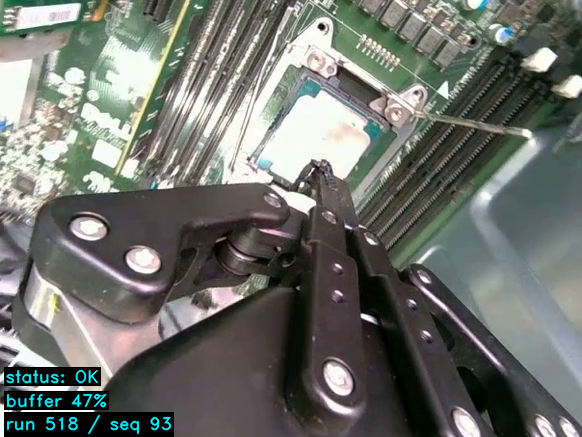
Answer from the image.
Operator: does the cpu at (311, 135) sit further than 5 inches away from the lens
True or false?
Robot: True.
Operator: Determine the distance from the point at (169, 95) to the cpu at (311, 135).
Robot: Around 2.9 inches.
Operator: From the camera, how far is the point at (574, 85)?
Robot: Around 6.5 inches.
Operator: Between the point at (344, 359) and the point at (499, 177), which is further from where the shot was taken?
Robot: The point at (499, 177).
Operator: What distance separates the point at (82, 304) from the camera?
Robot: Around 2.8 inches.
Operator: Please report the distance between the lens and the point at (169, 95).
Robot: Around 7.4 inches.
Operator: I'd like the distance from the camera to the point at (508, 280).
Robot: Around 6.7 inches.
